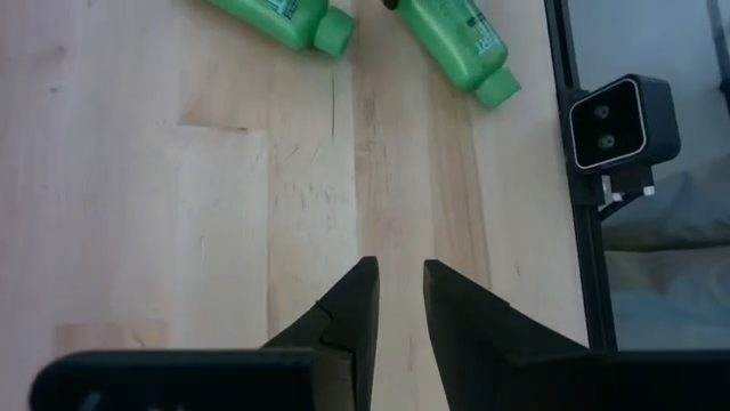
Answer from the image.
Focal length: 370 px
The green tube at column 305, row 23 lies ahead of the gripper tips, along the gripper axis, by 111mm.
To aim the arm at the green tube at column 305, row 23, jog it 43mm left and 80mm up.
